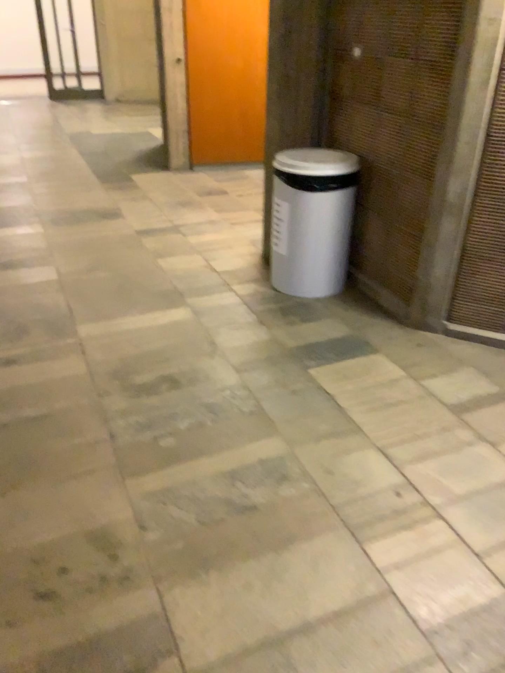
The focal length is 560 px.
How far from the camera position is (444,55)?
7.89 feet

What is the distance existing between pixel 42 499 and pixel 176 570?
0.55 meters

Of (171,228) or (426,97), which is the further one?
(171,228)

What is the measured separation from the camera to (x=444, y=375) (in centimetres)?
251

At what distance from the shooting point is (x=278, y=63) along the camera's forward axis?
3.13m

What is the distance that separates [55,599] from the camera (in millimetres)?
1534

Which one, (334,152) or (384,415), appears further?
(334,152)

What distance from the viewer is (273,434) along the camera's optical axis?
7.09ft

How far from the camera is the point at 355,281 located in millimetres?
3297

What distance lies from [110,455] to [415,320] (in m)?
1.65

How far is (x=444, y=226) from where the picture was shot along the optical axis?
258cm

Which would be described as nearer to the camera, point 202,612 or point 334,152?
point 202,612

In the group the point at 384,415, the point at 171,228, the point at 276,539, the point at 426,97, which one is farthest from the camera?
the point at 171,228

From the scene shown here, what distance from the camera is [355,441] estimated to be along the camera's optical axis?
2117 millimetres

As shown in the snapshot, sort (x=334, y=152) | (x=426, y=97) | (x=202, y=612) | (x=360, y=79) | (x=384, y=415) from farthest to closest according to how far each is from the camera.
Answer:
(x=334, y=152), (x=360, y=79), (x=426, y=97), (x=384, y=415), (x=202, y=612)

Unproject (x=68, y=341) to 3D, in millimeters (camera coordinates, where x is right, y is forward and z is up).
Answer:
(-894, 2752, -61)

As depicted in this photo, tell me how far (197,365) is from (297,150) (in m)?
1.50

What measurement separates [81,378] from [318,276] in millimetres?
1358

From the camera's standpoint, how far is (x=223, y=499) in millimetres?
1859

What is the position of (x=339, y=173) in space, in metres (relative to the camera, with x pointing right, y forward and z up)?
(0.44, 2.85, 0.79)

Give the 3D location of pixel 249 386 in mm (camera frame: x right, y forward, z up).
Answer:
(-7, 2434, -248)

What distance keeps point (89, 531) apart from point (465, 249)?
1964 mm

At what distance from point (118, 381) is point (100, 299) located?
0.84 metres
